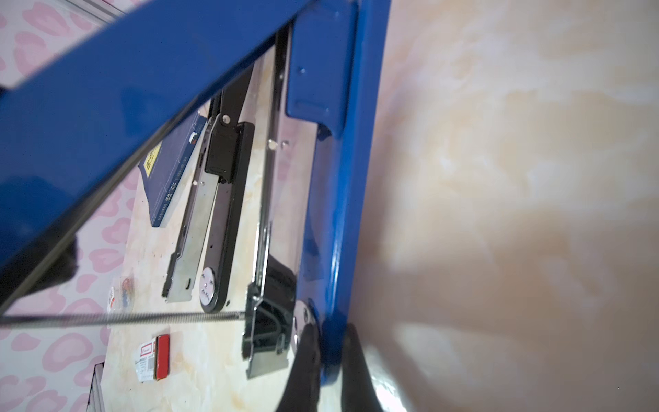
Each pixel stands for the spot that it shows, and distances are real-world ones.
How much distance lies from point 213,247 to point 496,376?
0.187m

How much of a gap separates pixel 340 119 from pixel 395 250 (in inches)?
2.03

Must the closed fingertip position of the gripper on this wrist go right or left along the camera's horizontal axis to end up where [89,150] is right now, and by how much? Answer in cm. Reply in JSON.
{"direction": "left", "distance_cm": 5.3}

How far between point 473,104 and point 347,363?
0.091m

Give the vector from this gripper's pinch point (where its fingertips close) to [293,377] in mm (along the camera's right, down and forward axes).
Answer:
(-9, -4, -27)

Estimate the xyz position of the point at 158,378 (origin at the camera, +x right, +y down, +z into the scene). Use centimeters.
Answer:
(-17.4, 16.5, 23.6)

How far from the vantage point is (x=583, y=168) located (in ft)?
0.199

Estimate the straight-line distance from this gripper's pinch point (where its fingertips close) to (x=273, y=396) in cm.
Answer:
6.8

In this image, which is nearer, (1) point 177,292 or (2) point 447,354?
(2) point 447,354

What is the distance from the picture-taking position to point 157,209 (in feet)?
1.022

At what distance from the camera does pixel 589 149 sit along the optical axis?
0.061 metres

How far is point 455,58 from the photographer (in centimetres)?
8.5

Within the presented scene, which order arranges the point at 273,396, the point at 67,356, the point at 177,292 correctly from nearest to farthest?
the point at 273,396 < the point at 177,292 < the point at 67,356

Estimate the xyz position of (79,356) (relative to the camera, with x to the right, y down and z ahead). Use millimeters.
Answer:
(-555, 314, 514)

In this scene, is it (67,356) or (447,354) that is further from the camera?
(67,356)

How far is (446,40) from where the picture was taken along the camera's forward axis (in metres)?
0.088

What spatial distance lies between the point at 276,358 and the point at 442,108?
0.380 feet

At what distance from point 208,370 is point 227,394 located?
0.034 meters

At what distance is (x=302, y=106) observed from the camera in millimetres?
71

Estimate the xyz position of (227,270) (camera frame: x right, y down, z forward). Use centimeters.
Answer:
(-8.1, 4.8, 18.6)

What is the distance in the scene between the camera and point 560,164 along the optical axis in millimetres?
64

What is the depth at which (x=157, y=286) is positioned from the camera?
0.970 ft

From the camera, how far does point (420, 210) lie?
87 mm

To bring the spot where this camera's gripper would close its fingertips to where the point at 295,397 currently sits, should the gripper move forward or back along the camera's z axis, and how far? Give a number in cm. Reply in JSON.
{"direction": "back", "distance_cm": 3.4}

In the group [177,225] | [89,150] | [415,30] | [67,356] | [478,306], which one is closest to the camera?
[89,150]

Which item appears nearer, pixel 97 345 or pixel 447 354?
pixel 447 354
